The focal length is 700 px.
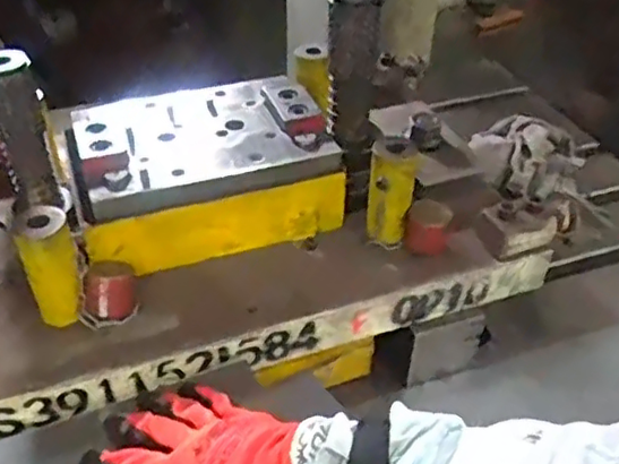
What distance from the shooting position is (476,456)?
38.0 cm

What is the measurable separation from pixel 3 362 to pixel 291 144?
301 mm

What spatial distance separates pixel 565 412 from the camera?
27.43 inches

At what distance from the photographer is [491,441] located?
0.387 m

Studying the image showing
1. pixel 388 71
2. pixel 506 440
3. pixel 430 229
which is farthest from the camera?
pixel 388 71

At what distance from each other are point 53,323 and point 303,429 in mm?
271

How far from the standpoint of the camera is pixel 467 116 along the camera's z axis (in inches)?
43.92

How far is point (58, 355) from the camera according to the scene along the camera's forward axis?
553mm

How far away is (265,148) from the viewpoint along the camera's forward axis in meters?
0.637

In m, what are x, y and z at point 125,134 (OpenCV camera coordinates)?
(-0.166, -0.088, 0.633)

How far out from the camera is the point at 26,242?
53.2 centimetres

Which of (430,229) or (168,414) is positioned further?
(430,229)

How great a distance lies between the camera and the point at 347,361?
2.280ft

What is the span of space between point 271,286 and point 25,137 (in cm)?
24.3

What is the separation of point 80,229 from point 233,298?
0.470 feet

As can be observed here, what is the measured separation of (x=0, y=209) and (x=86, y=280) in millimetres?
203

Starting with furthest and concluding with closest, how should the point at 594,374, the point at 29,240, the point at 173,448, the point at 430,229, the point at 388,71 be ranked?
the point at 388,71
the point at 594,374
the point at 430,229
the point at 29,240
the point at 173,448

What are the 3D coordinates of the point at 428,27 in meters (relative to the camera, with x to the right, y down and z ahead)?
(0.202, -0.347, 1.191)

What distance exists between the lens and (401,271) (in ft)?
2.170

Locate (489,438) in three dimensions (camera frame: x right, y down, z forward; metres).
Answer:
(0.100, 0.115, 0.390)

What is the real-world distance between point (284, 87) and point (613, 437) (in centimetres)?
44.9

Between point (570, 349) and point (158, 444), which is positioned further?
point (570, 349)

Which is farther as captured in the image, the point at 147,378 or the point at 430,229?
the point at 430,229
